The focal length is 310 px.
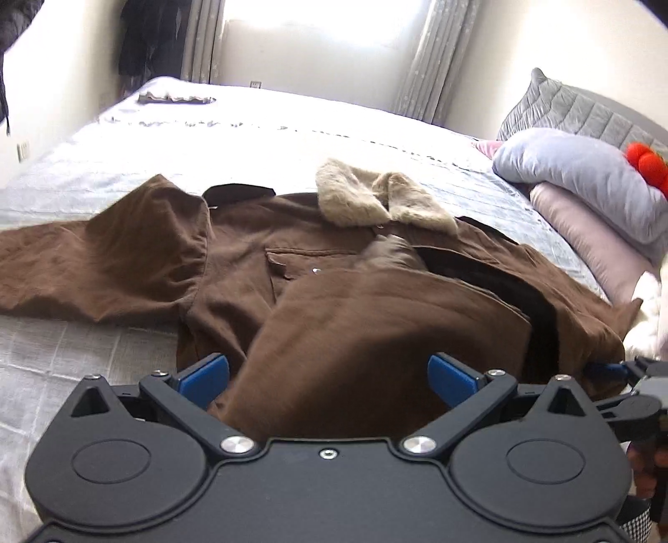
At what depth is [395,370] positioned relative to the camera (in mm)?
155

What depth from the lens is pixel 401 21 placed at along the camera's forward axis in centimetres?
173.4

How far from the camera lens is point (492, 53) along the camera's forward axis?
1608mm

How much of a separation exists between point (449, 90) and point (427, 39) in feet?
1.65

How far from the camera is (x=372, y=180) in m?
0.57

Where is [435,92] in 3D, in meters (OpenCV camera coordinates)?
(0.875, -1.547, 2.059)

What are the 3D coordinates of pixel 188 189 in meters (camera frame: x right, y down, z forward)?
(-0.233, -0.157, 0.465)

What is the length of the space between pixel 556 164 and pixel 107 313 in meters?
1.13

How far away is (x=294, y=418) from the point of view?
13.5 cm

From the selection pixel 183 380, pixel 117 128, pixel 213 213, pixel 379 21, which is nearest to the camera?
pixel 183 380

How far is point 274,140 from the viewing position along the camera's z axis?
28.17 inches

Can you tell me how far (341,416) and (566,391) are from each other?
106mm

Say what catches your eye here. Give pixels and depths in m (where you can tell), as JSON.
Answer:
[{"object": "white cloth", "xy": [647, 318]}, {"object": "beige fur collar", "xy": [359, 201], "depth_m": 0.453}, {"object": "brown jacket", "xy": [376, 301], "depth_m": 0.165}, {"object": "pink pillow", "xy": [593, 238]}, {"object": "pale bed", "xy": [251, 142], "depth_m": 0.681}]

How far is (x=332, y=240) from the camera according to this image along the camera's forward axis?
416mm

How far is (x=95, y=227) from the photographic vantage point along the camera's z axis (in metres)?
0.32

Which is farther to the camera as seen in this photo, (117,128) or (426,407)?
(117,128)

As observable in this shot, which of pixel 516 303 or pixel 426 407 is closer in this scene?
pixel 426 407

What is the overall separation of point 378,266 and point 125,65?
7.733 ft
